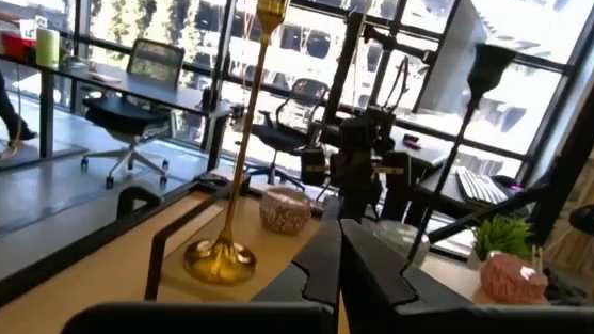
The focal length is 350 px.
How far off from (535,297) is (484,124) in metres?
3.456

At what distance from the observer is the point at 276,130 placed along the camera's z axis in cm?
319.7

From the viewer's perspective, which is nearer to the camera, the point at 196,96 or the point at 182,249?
the point at 182,249

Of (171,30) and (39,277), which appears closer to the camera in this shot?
(39,277)

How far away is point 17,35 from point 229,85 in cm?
176.7

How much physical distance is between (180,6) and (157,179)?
1.844m

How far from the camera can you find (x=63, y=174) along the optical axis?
2.592 m

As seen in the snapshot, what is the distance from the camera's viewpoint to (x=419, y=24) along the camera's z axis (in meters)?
3.357

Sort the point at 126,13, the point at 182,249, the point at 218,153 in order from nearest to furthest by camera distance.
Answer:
the point at 182,249, the point at 218,153, the point at 126,13

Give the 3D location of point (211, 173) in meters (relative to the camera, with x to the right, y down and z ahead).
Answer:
(-0.217, 0.017, 0.885)

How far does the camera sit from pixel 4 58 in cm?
216.4

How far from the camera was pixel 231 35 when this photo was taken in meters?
3.471

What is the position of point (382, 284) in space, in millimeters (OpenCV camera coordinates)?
(16, 22, 64)

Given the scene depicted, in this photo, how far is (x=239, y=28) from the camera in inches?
136.67

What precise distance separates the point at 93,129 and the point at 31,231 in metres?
1.914

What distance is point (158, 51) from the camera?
9.338ft

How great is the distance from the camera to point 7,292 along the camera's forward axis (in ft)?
1.307

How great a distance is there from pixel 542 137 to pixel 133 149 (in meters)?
3.800

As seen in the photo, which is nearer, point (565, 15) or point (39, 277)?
point (39, 277)

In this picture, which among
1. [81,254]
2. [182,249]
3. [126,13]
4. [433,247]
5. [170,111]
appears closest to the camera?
[182,249]

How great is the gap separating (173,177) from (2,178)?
1115 millimetres

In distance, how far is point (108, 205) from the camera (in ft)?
7.661

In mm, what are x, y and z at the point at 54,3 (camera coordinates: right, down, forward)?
(-2546, -1716, 3688)
